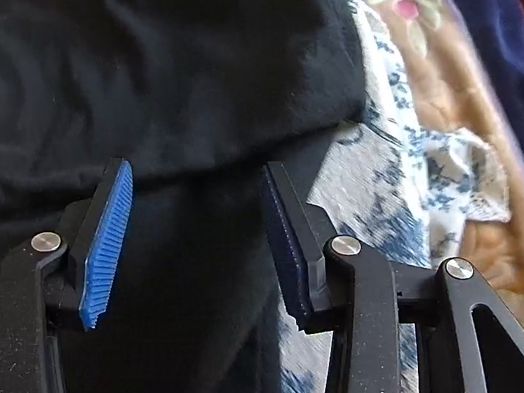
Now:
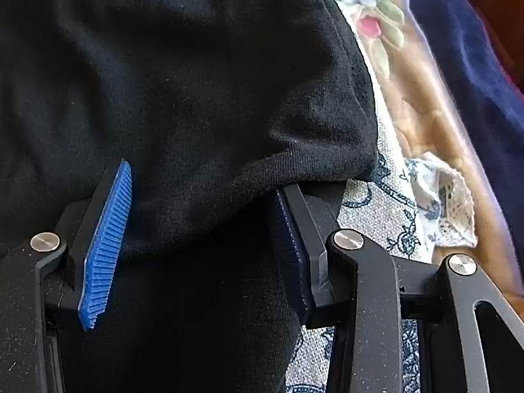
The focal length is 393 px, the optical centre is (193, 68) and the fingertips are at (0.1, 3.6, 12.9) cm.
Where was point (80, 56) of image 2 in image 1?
[123, 29]
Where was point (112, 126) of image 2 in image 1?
[149, 81]
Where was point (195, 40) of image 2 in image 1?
[214, 10]
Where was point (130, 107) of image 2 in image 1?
[163, 66]
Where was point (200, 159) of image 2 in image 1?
[219, 109]
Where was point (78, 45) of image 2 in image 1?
[121, 21]
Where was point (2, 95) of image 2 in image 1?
[60, 64]
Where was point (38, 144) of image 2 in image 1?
[89, 98]
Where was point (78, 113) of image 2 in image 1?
[122, 74]
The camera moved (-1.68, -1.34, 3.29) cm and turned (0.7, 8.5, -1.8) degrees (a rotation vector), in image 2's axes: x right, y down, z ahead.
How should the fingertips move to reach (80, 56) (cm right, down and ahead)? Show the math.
Match in image 1: (123, 29)
Lens distortion: small
Corrected for the turn = (123, 29) rotated by (-0.7, -8.5, 1.8) degrees = (62, 29)
Parallax in y = 29 − 56 = -27 px
Pixels from centre = 29 − 68 = -39 px
Depth = (focal length × move down − pixels from centre × move ahead) / parallax = (393 × (-1.34) − (-39) × 3.29) / (-27) = (-526.62 − (-128.31)) / (-27) = -398.31 / (-27) = 14.8 cm
Right of the camera ≈ -4.4 cm
Down from the camera ≈ -0.5 cm
From the fingertips = (right, down, depth) − fingertips = (-4.4, -0.5, 14.8) − (0.1, 3.6, 12.9) = (-4.5, -4.1, 1.9) cm
Is that point where the fingertips would close? no
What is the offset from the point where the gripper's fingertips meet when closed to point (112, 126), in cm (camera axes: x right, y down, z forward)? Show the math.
Match in image 1: (149, 81)
Lens distortion: small
Corrected for the turn = (149, 81) rotated by (-0.7, -8.5, 1.8) degrees = (88, 84)
Parallax in y = 84 − 126 = -42 px
Pixels from centre = 84 − 68 = 16 px
Depth = (focal length × move down − pixels from centre × move ahead) / parallax = (393 × (-1.34) − 16 × 3.29) / (-42) = (-526.62 − 52.64) / (-42) = -579.26 / (-42) = 13.8 cm
Right of the camera = (x − centre x) × depth / focal length = (112 − 193) × 13.8 / 393 = -2.8 cm
Down from the camera = (y − centre y) × depth / focal length = (126 − 68) × 13.8 / 393 = 2.0 cm
From the fingertips = (right, down, depth) − fingertips = (-2.8, 2.0, 13.8) − (0.1, 3.6, 12.9) = (-2.9, -1.6, 0.9) cm
Is that point where the fingertips would close? maybe
